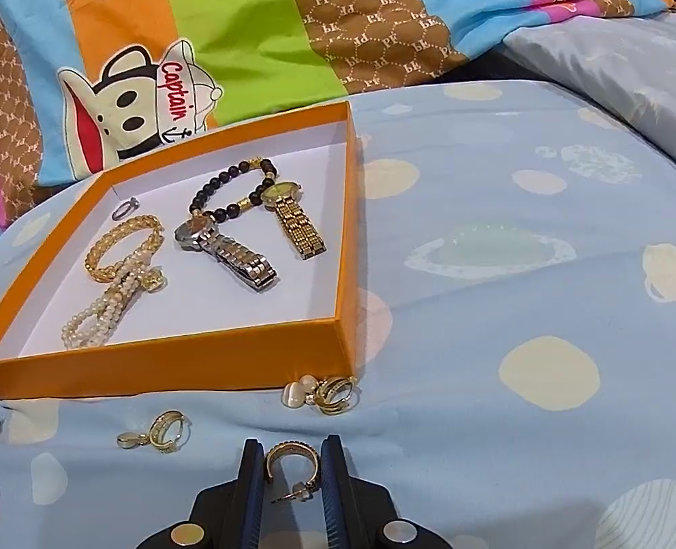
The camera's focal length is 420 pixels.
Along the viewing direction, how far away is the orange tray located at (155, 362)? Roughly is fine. 14 cm
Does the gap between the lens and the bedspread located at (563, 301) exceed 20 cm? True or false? false
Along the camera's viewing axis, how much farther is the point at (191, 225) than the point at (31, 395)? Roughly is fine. 7 cm
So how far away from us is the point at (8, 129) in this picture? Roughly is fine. 48 cm
